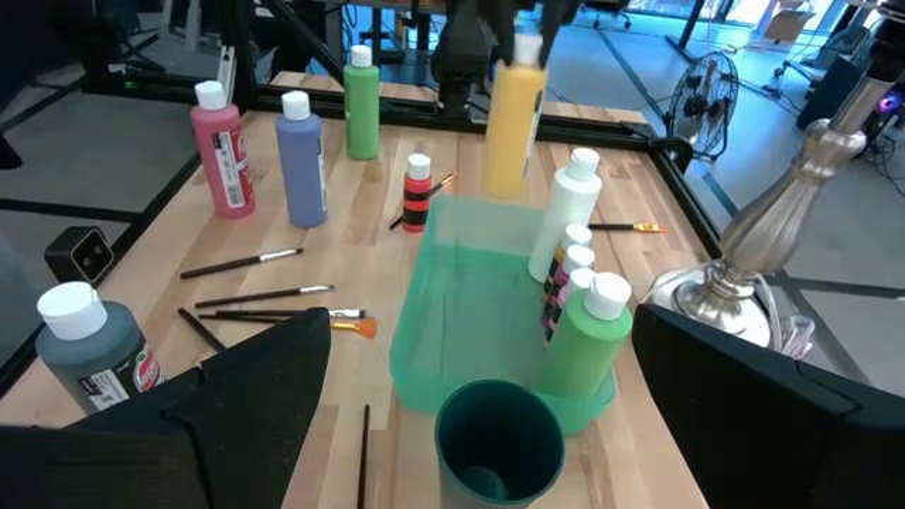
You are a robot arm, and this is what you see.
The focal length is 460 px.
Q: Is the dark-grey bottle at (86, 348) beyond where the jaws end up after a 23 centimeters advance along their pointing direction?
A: no
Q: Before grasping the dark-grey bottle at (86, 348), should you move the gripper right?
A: no
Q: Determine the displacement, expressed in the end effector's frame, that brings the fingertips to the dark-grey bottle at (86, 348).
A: left: 22.4 centimeters, down: 9.2 centimeters and forward: 13.2 centimeters
